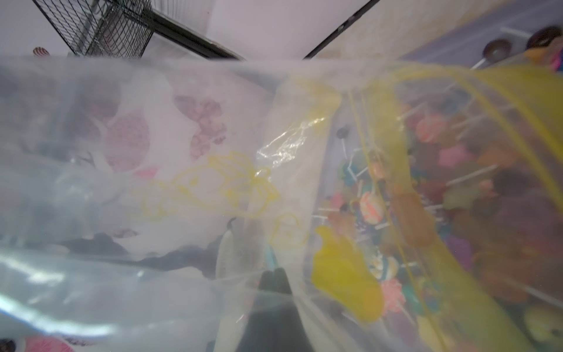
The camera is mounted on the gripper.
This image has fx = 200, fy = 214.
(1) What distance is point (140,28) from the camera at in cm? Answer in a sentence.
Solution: Relative to the camera, point (140,28) sits at a depth of 56.4 cm.
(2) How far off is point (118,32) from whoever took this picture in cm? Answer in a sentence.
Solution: The distance between the lens and point (118,32) is 54.6 cm.
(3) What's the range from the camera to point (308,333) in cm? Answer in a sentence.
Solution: Point (308,333) sits 18.8 cm from the camera.
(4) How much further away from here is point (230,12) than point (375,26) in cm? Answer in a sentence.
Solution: Relative to point (375,26), point (230,12) is further back by 14.5 cm.
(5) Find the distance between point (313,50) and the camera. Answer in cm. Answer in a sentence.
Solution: The depth of point (313,50) is 44.2 cm.
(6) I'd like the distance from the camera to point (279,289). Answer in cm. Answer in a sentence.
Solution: The image puts point (279,289) at a depth of 8.1 cm.
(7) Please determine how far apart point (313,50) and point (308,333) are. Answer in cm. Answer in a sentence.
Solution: The Euclidean distance from point (313,50) to point (308,333) measures 47.3 cm.
